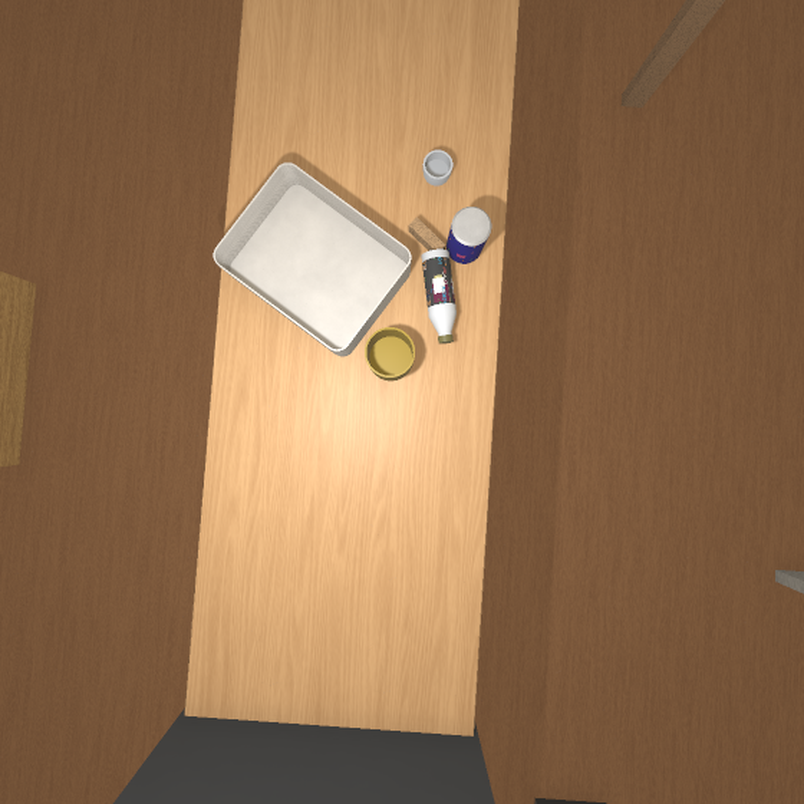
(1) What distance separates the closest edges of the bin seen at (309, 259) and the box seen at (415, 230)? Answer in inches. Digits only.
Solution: 1.9
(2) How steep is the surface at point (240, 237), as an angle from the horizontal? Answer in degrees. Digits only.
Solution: 89
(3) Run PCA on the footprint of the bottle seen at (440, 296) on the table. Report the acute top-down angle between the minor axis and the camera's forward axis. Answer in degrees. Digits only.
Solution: 83
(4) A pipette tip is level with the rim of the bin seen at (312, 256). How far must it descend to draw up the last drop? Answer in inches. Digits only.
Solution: 3.1
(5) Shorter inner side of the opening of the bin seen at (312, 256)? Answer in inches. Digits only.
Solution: 9.3
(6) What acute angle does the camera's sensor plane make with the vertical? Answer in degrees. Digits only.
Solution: 88
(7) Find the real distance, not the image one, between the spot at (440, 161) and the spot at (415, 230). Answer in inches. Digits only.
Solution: 6.5
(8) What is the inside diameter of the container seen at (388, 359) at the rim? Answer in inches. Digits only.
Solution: 3.4
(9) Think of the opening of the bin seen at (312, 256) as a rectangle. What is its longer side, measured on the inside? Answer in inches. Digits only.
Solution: 12.1
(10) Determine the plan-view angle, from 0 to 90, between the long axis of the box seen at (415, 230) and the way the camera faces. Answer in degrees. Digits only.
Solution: 46
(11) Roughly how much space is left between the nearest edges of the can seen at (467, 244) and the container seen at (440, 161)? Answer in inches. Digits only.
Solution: 3.9
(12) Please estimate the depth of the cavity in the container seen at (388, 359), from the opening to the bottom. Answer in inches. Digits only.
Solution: 3.1
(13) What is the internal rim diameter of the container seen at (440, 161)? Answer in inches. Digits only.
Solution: 2.0
